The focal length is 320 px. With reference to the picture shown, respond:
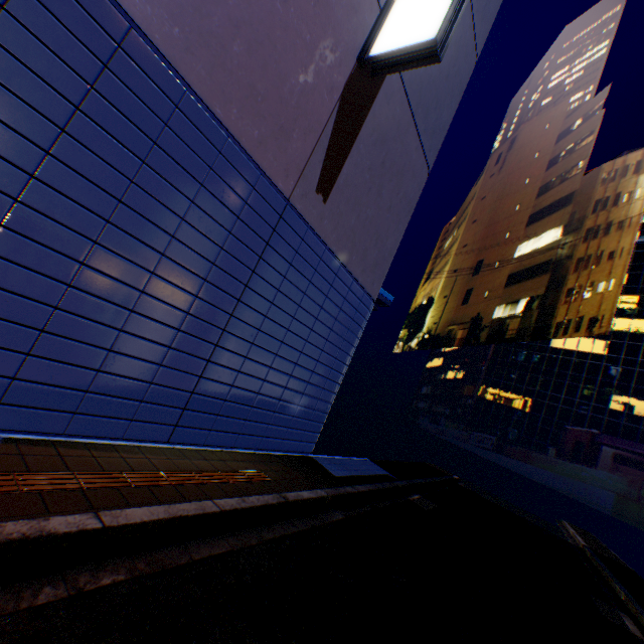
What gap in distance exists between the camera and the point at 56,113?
3154 millimetres

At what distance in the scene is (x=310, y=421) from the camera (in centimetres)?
808

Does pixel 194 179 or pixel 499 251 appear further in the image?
pixel 499 251

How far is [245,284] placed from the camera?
5449mm

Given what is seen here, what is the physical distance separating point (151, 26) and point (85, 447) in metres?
4.91

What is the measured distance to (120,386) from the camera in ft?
14.0

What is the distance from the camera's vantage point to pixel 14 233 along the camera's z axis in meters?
3.13

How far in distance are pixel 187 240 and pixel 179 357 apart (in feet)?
5.64

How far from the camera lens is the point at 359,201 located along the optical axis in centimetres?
748

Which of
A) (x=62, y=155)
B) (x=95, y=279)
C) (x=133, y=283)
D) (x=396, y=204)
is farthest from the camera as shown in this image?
(x=396, y=204)

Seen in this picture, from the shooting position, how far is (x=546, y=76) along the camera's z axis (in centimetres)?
4150

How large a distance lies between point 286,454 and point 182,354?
12.8ft

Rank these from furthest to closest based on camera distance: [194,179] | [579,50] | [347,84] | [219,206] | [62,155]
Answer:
[579,50] > [347,84] > [219,206] > [194,179] > [62,155]

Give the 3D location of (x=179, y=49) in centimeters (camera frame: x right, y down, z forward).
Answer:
(-171, -326, 386)

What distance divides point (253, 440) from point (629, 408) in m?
106

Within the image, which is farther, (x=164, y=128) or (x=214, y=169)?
(x=214, y=169)

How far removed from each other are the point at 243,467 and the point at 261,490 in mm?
740

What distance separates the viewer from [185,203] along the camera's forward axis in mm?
4344

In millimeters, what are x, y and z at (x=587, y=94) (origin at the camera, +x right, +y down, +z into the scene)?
(25166, -21633, 30562)

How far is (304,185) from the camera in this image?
5.99 meters

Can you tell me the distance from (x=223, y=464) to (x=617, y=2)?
5444 centimetres

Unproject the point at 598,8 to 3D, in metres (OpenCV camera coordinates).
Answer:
(31.04, -35.23, 36.19)

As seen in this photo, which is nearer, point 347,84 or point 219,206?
point 219,206
